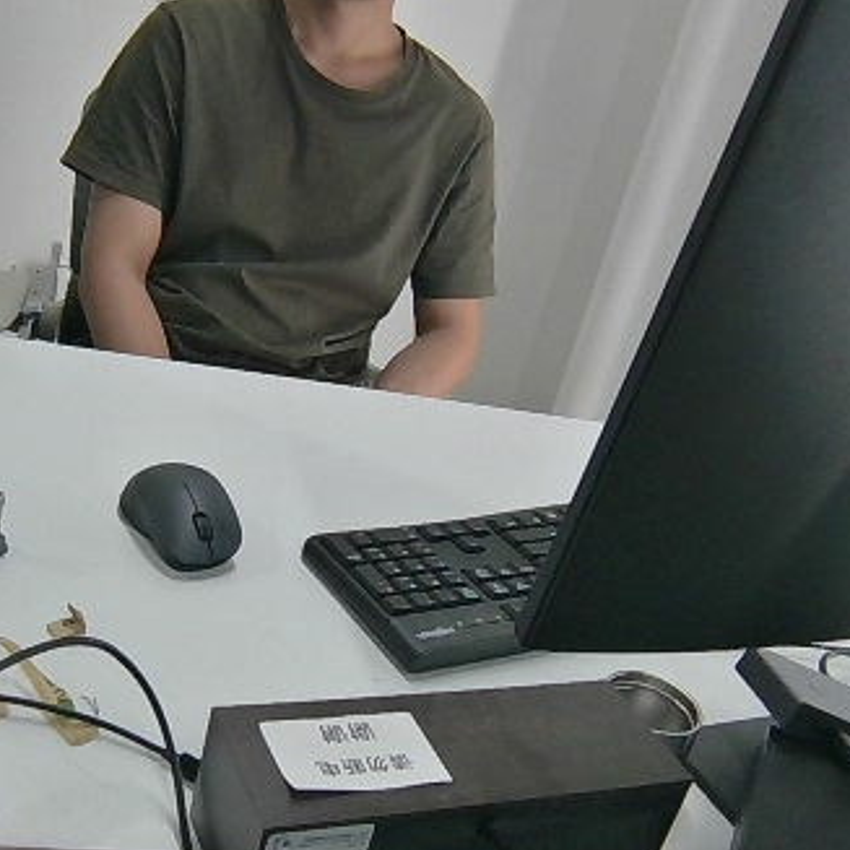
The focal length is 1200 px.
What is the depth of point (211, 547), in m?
0.781
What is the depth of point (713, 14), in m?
1.839
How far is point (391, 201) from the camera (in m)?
1.399
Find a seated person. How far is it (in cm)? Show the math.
Pixel: (289, 159)
Endpoints: (66, 150), (492, 156)
Span in pixels = sqrt((492 - 66)**2 + (156 - 150)**2) = 426 px
True span ~ 49.9 cm
Depth = focal length * true span / span in pixels = 1200 * 49.9 / 426 = 140.6 cm
